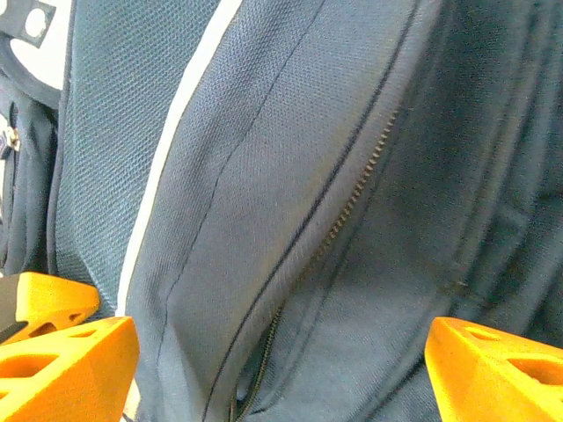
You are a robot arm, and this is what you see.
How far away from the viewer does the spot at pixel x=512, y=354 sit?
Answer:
7.1 cm or so.
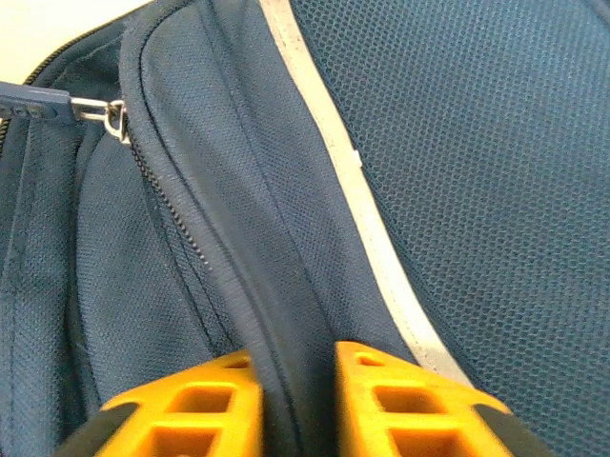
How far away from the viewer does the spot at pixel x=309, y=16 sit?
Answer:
10.3 cm or so.
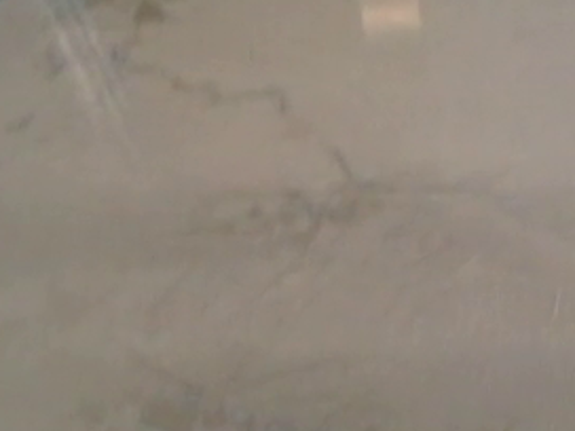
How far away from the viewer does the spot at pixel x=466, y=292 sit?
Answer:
24.9 cm or so.
